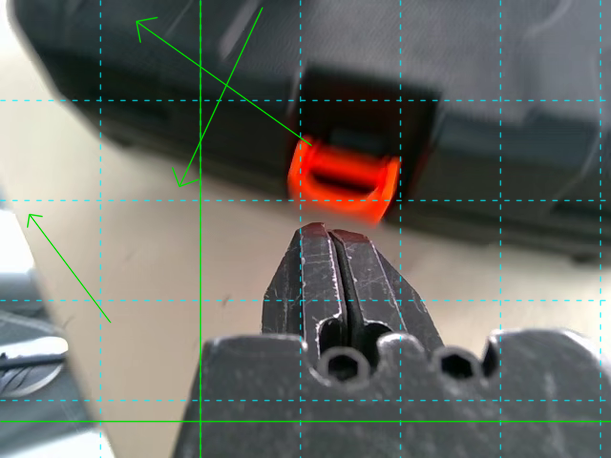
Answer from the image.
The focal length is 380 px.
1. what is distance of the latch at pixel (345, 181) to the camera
about 10.9 cm
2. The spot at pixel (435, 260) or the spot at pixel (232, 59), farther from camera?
the spot at pixel (435, 260)
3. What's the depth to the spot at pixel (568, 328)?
about 13.3 cm
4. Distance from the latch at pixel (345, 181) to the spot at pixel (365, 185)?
about 0.6 cm
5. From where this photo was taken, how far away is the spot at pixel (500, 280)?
about 13.9 cm
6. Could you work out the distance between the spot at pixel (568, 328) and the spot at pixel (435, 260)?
about 5.1 cm
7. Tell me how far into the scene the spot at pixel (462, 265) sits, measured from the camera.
about 14.0 cm
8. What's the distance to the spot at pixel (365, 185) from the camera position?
about 10.8 cm
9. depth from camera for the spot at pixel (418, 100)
about 9.4 cm
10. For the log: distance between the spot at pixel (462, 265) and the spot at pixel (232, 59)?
about 10.5 cm
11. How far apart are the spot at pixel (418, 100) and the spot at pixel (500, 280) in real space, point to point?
about 8.1 cm
